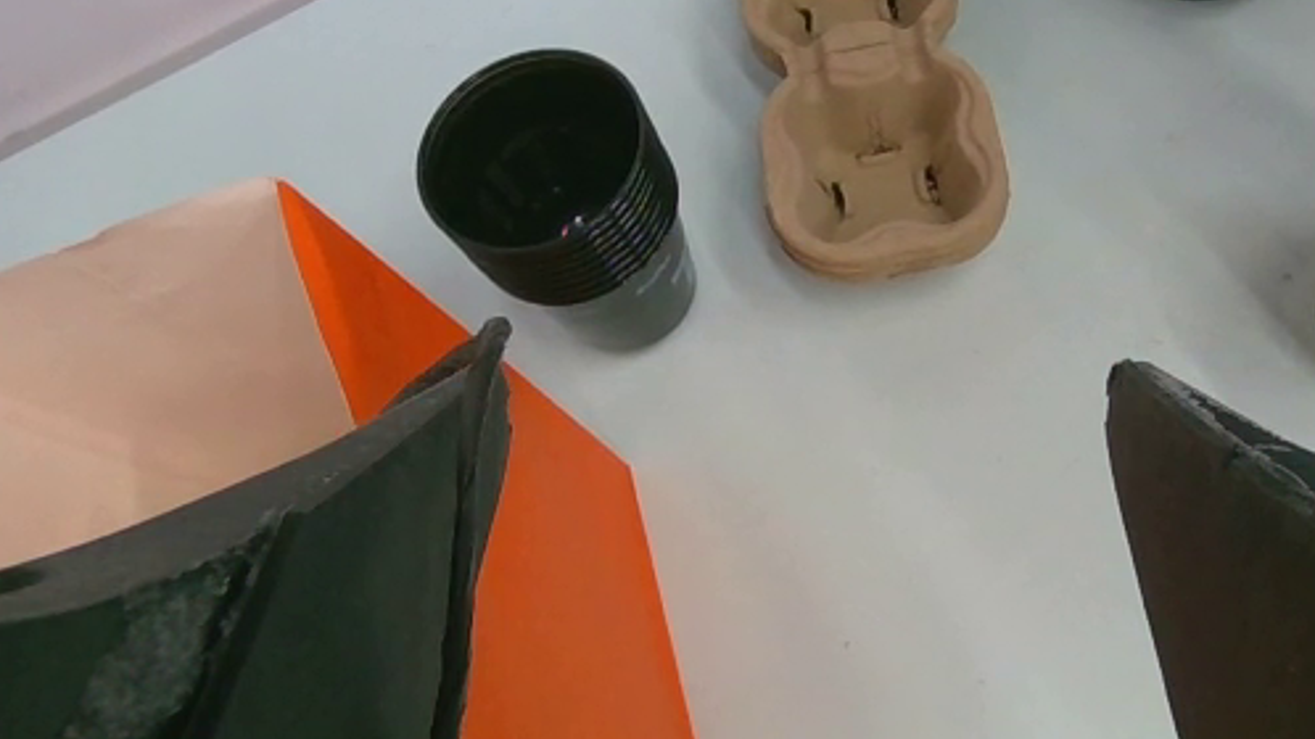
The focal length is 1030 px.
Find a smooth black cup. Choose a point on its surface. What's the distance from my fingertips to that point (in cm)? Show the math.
Where the fingertips would meet: pixel (801, 392), depth ≈ 14.9 cm
Smooth black cup: pixel (545, 167), depth ≈ 43.5 cm
Forward = object depth - fingertip depth = 43.5 - 14.9 = 28.6 cm
Right of the fingertips ≈ -11.2 cm
Down from the fingertips ≈ -6.1 cm
Straight-line distance = √(forward² + right² + down²) = √(28.6² + (-11.2)² + (-6.1)²) = 31.3 cm
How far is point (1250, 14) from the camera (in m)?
0.532
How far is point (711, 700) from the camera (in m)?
0.420
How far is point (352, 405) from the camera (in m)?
0.208
